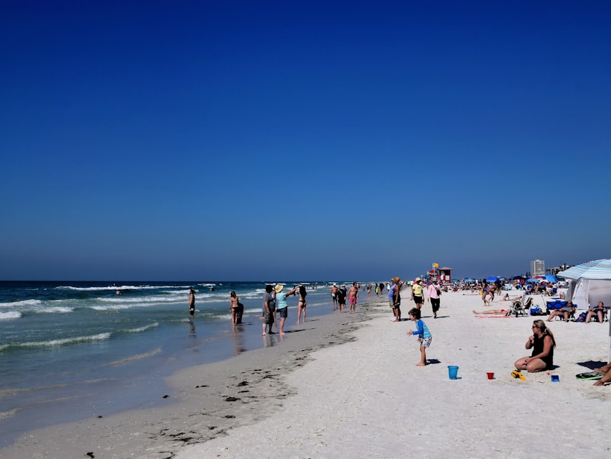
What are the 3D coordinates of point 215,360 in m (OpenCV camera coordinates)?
(-2.26, 3.31, 11.99)

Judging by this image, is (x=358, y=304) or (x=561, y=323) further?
(x=358, y=304)

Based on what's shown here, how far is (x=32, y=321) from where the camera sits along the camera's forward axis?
2382cm

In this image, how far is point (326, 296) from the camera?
187 ft

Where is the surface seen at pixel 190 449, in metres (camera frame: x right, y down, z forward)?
(-1.33, 2.54, 5.49)

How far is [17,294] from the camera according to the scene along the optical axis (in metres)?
57.9

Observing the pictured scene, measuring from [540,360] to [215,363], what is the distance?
7.17 meters

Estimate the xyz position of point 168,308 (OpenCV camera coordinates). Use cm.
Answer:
(-987, 569, 3429)

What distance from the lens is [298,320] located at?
2210 cm

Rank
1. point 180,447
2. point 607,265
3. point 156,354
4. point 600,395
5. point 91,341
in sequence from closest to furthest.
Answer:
1. point 180,447
2. point 600,395
3. point 607,265
4. point 156,354
5. point 91,341

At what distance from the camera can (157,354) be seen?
1328 centimetres

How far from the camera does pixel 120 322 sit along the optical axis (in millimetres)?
22617

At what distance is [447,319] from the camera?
64.1 feet

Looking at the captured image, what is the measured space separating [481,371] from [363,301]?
116ft

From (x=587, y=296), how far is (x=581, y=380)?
545 inches

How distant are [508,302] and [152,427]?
97.0 feet

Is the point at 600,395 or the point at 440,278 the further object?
the point at 440,278

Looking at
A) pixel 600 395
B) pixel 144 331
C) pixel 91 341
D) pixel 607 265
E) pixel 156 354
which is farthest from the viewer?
pixel 144 331

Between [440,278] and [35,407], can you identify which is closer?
[35,407]

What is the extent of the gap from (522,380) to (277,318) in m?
18.1

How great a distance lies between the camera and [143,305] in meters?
39.4

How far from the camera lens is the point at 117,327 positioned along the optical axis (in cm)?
1991

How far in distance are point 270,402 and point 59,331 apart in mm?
14463
